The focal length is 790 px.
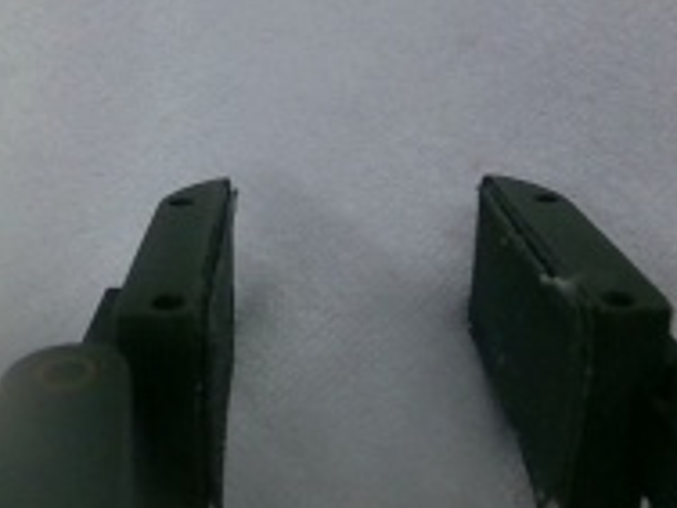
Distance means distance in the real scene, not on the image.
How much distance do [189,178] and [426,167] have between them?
4.4cm

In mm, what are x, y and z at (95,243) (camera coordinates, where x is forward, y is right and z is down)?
(139, -44, -2)

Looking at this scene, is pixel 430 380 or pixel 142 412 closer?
pixel 142 412

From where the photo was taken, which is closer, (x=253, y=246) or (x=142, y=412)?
(x=142, y=412)

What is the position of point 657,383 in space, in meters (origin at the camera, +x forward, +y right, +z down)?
(0.075, 0.029, 0.012)

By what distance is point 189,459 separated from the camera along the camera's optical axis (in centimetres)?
7.8

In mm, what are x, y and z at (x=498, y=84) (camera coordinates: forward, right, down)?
(148, 30, -32)

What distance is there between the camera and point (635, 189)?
0.134m

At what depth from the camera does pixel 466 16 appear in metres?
0.156

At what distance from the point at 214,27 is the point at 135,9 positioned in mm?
18

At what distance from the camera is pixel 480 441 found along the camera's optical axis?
127 mm

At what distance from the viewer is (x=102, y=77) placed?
0.158 meters

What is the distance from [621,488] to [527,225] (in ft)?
0.094

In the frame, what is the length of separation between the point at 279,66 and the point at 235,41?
0.037ft

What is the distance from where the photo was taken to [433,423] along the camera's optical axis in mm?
129

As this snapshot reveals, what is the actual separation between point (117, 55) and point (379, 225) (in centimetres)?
7.0

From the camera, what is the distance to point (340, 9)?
0.523 ft

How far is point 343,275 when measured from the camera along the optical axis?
0.142m

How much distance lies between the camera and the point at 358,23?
0.158 m
